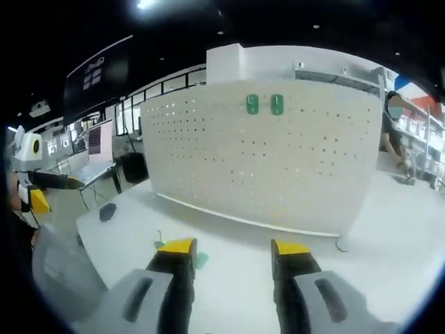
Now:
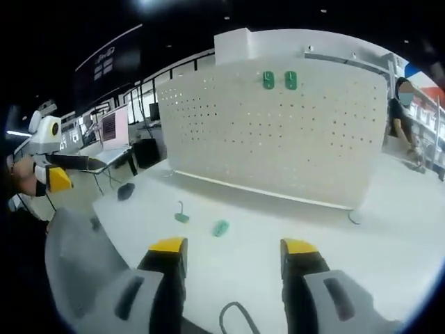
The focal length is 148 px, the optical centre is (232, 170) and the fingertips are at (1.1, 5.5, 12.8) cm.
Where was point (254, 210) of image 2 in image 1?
[236, 241]
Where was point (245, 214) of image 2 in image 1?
[226, 245]
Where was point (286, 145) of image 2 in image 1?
[270, 171]
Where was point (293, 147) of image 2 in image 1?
[277, 174]
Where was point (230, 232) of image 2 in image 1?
[210, 264]
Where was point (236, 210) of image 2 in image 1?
[218, 240]
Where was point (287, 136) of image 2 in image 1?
[272, 162]
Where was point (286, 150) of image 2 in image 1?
[270, 177]
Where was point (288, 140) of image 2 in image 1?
[274, 166]
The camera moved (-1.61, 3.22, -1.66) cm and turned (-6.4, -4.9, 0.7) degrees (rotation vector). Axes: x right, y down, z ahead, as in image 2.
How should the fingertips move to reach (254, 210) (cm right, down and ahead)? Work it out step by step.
Same point in image 1: (236, 241)
Lens distortion: too large to triangulate
Estimated depth: about 37.1 cm
Right of the camera: about 5.6 cm
Down from the camera: about 10.3 cm
Offset = (right, down, depth) - fingertips = (5.6, 10.3, 37.1) - (1.1, 5.5, 12.8) = (4.5, 4.8, 24.3) cm
Between the fingers? no
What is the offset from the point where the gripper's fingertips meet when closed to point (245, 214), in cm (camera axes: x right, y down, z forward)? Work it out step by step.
Same point in image 1: (226, 245)
Lens distortion: too large to triangulate
Estimated depth: about 36.0 cm
Right of the camera: about 3.2 cm
Down from the camera: about 11.1 cm
Offset = (right, down, depth) - fingertips = (3.2, 11.1, 36.0) - (1.1, 5.5, 12.8) = (2.1, 5.6, 23.2) cm
Between the fingers? no
